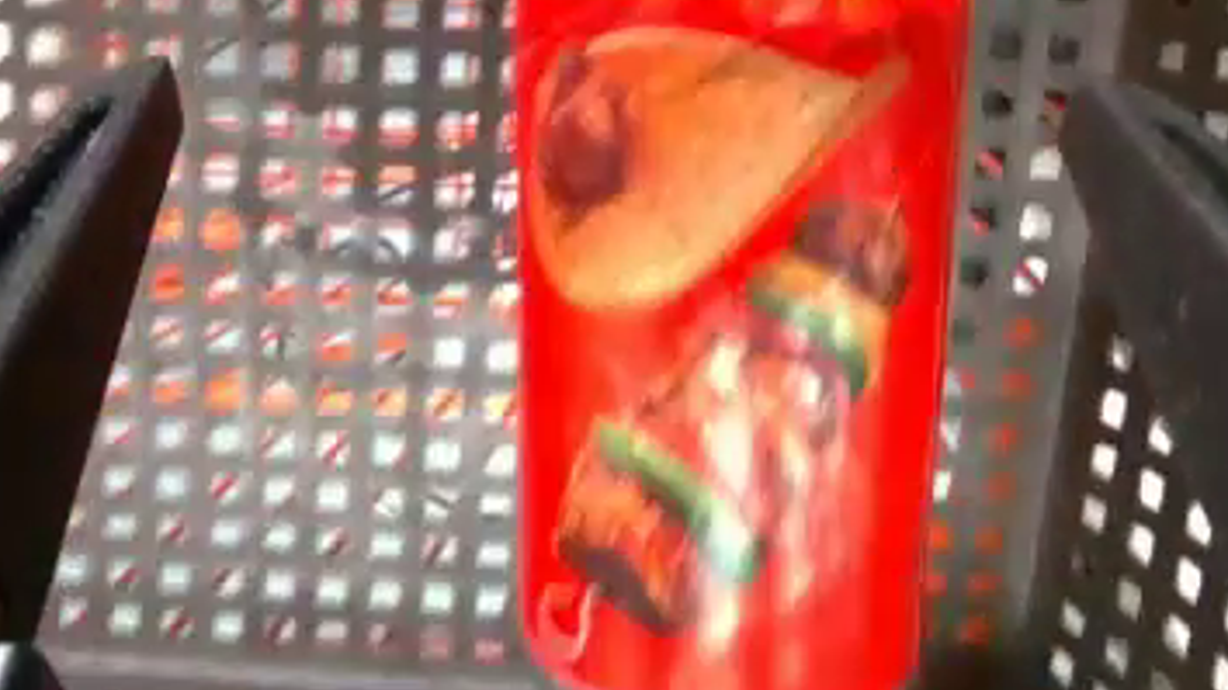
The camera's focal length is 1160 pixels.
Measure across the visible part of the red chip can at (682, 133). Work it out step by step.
Physical size: about 5.9 cm
Edge pixels: (517, 130), (958, 138)
Size in the image = sqrt((958 - 517)^2 + (138 - 130)^2) = 441 px
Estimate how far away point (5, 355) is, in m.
0.088
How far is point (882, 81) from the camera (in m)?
0.144
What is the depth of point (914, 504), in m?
0.161
